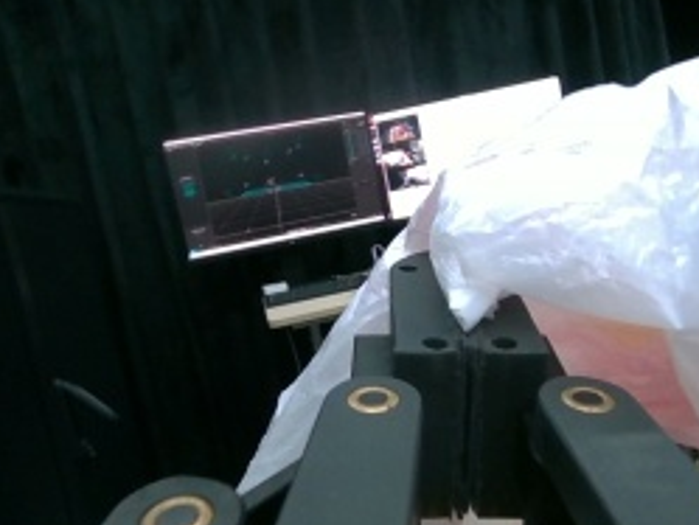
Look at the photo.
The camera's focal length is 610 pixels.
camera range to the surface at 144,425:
1.98 m
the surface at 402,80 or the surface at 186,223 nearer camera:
the surface at 186,223
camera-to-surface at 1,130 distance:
1.91 m
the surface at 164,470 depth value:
2.02 m
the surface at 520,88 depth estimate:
1.82 m
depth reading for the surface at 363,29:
2.06 m
